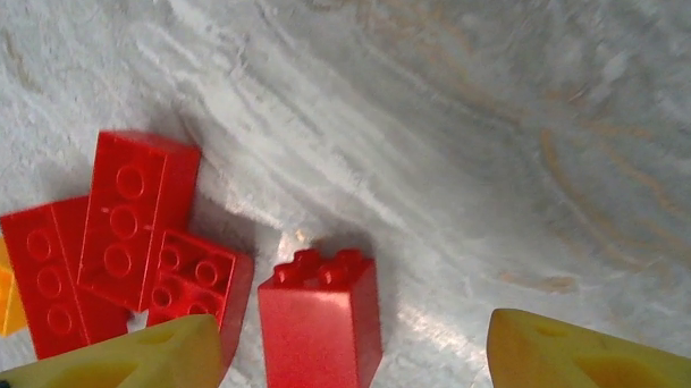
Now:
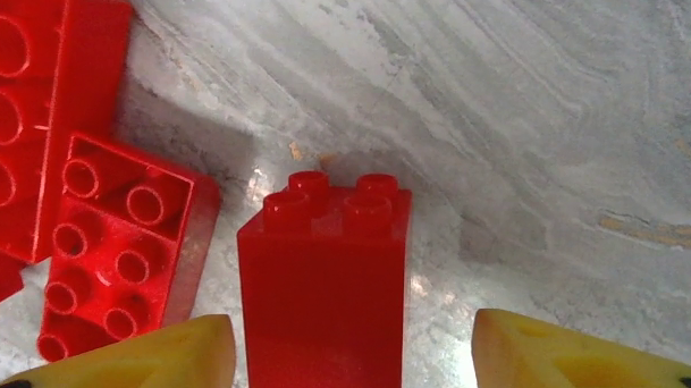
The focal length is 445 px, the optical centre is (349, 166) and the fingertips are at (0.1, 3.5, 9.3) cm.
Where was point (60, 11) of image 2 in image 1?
[162, 160]
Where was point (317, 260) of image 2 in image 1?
[303, 304]
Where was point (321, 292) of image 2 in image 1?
[307, 324]
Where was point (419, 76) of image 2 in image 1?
[372, 185]
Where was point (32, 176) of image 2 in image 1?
[141, 258]
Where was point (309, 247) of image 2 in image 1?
[298, 296]
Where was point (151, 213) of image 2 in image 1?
[209, 279]
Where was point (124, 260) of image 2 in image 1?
[193, 309]
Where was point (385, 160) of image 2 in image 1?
[356, 239]
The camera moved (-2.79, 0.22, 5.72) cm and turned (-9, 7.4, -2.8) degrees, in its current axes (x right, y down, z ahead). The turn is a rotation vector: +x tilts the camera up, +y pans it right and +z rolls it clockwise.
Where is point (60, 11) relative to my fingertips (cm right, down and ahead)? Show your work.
In image 1: (162, 160)
Lens distortion: small
Without the rotation = (162, 160) rotated by (9, -7.4, 2.8) degrees = (88, 75)
Shift in y = 75 - 11 = 64 px
Pixels from centre = 75 - 166 = -91 px
Depth = (focal length * move down - pixels from centre * move ahead) / shift = (445 * 0.22 - (-91) * 5.72) / 64 = (97.9 - (-520.52)) / 64 = 618.42 / 64 = 9.7 cm
Right of the camera = (x - centre x) * depth / focal length = (60 - 349) * 9.7 / 445 = -6.3 cm
Down from the camera = (y - centre y) * depth / focal length = (11 - 166) * 9.7 / 445 = -3.4 cm
From the fingertips = (right, down, depth) - fingertips = (-6.3, -3.4, 9.7) - (0.1, 3.5, 9.3) = (-6.4, -6.9, 0.4) cm
Would closing now pinch that exact spot? no
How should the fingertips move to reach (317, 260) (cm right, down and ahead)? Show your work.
In image 1: (303, 304)
Lens distortion: small
Without the rotation = (303, 304) rotated by (9, -7.4, 2.8) degrees = (241, 229)
Shift in x = 241 - 317 = -76 px
Pixels from centre = 241 - 349 = -108 px
Depth = (focal length * move right - pixels from centre * move ahead) / shift = (445 * (-2.79) - (-108) * 5.72) / (-76) = (-1241.55 - (-617.76)) / (-76) = -623.79 / (-76) = 8.2 cm
Right of the camera = (x - centre x) * depth / focal length = (317 - 349) * 8.2 / 445 = -0.6 cm
Down from the camera = (y - centre y) * depth / focal length = (260 - 166) * 8.2 / 445 = 1.7 cm
From the fingertips = (right, down, depth) - fingertips = (-0.6, 1.7, 8.2) - (0.1, 3.5, 9.3) = (-0.7, -1.8, -1.1) cm
Would closing now pinch that exact spot? no
